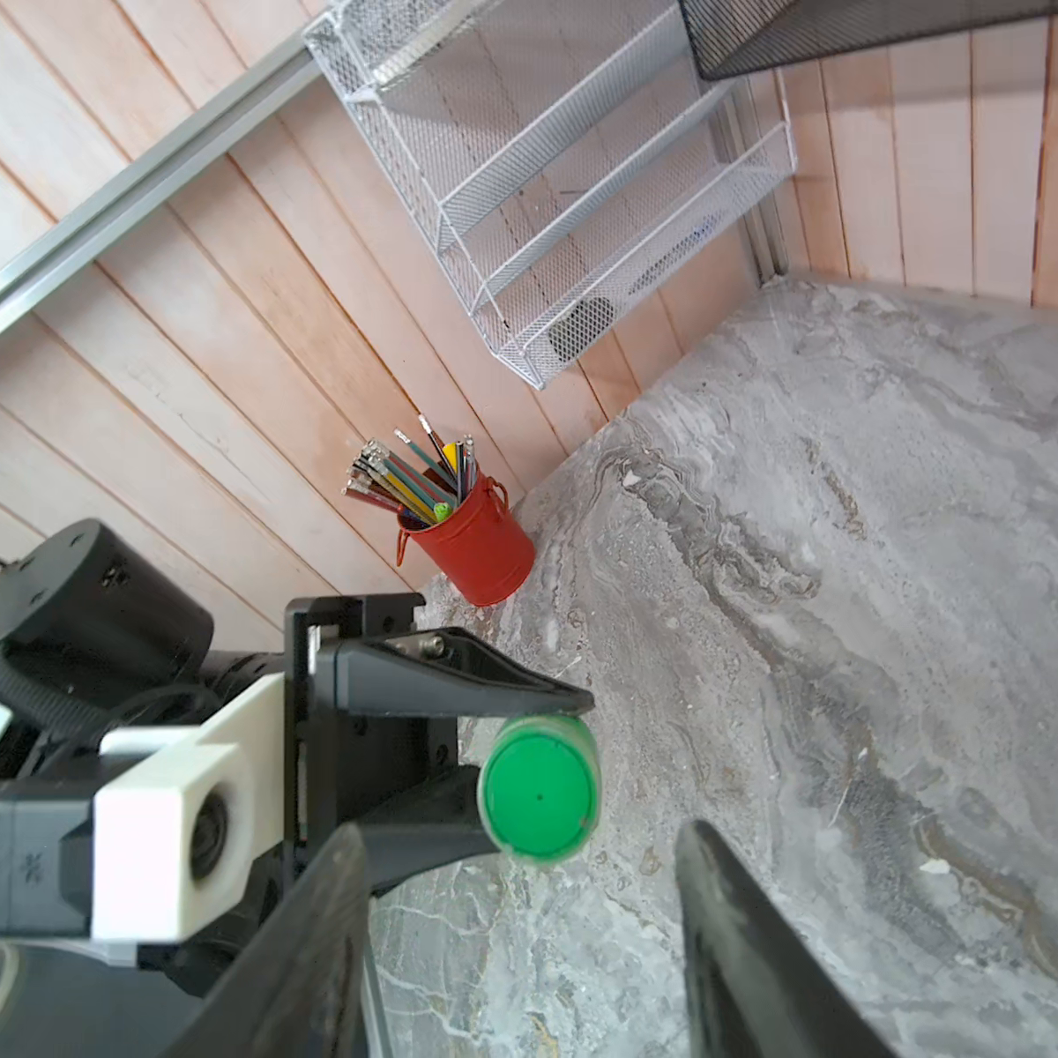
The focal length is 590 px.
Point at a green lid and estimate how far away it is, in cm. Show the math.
Position in the image: (539, 798)
Opposite edges: (477, 789), (600, 789)
Size in pixels = 600 - 477 = 123 px
Physical size: about 3.4 cm
Distance from the camera = focal length * physical size / size in pixels = 590 * 3.4 / 123 = 16.3 cm
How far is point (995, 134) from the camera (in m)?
0.46
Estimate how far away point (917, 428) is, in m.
0.49
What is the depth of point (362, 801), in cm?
19.6
